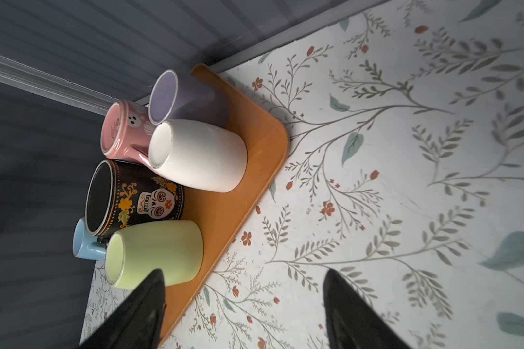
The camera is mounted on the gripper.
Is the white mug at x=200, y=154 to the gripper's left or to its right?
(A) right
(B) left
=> B
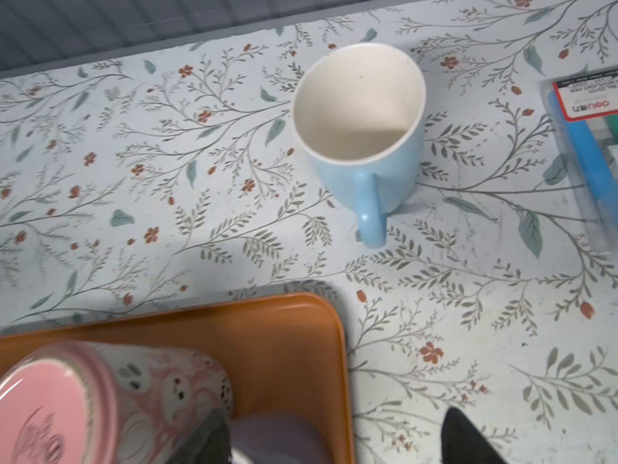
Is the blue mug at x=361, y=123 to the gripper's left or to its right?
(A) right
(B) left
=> A
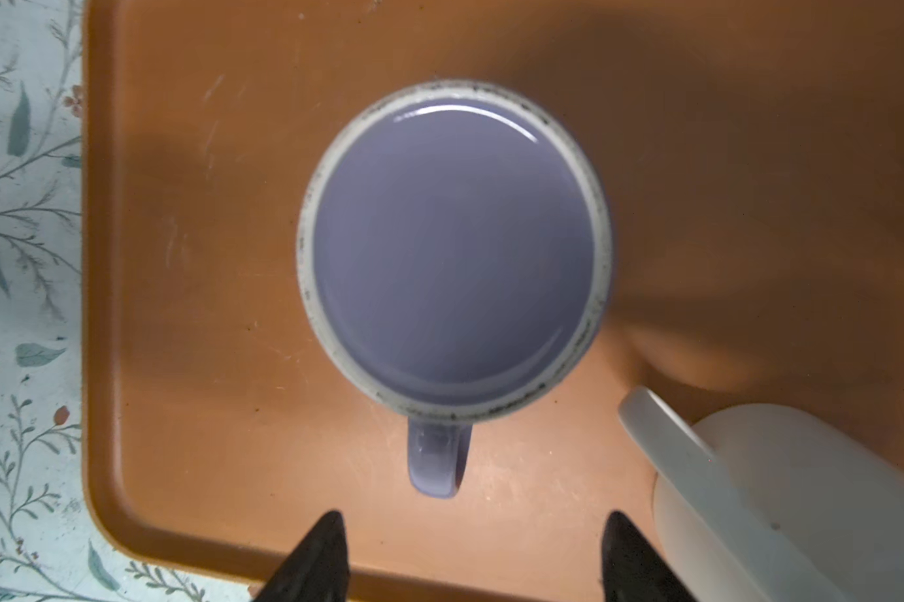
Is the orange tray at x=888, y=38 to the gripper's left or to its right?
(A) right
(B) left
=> A
